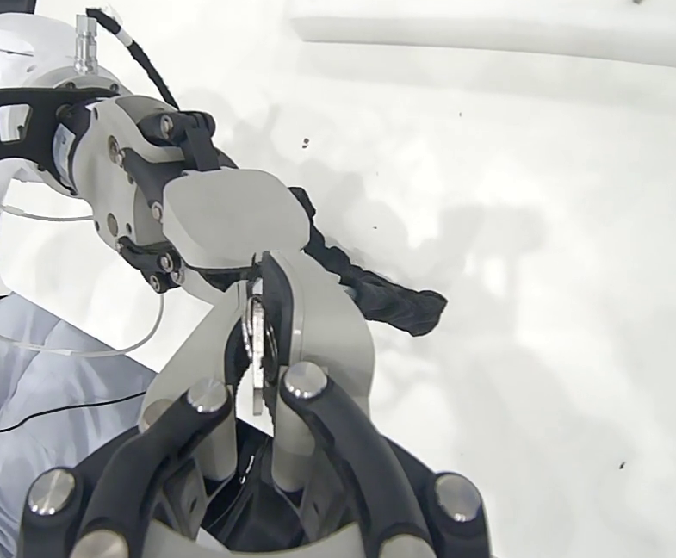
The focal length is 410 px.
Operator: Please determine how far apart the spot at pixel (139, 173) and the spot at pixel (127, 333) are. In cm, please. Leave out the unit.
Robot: 38.3
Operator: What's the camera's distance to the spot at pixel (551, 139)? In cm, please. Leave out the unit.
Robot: 33.4
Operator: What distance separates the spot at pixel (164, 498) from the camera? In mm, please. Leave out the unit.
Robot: 64
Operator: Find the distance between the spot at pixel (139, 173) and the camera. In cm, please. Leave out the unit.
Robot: 15.8
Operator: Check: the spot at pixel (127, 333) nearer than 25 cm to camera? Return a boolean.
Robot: False
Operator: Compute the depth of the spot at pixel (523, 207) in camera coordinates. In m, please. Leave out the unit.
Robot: 0.342
